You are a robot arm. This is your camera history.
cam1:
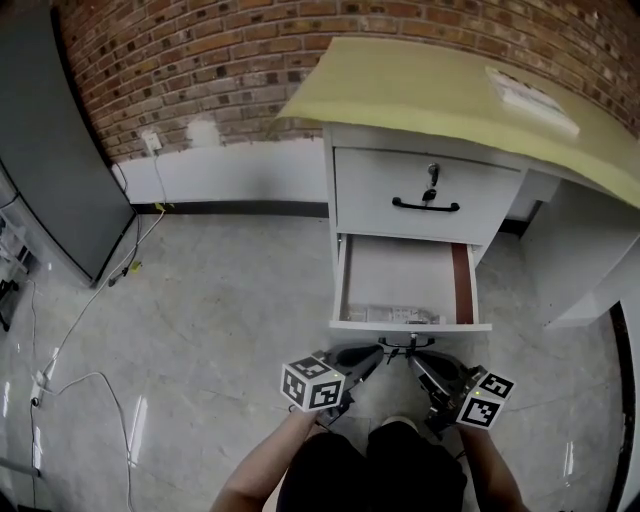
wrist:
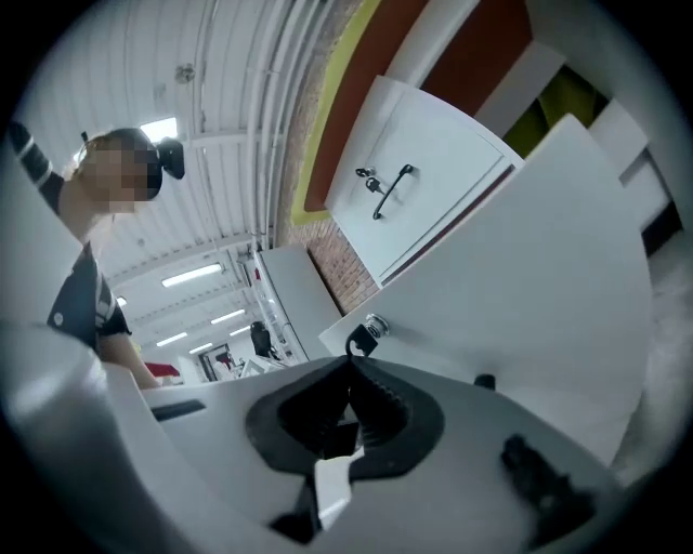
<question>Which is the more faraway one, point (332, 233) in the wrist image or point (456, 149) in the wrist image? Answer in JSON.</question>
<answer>{"result": "point (332, 233) in the wrist image"}</answer>
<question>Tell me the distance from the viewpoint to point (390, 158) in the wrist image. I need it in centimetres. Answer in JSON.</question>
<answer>{"result_cm": 23.3}</answer>
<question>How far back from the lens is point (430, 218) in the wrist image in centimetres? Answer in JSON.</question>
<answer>{"result_cm": 22.2}</answer>
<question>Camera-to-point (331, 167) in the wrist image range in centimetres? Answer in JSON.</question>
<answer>{"result_cm": 33.3}</answer>
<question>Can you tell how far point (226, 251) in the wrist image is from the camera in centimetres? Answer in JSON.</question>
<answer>{"result_cm": 286.7}</answer>
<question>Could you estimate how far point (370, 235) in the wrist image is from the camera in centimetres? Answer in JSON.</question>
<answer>{"result_cm": 33.3}</answer>
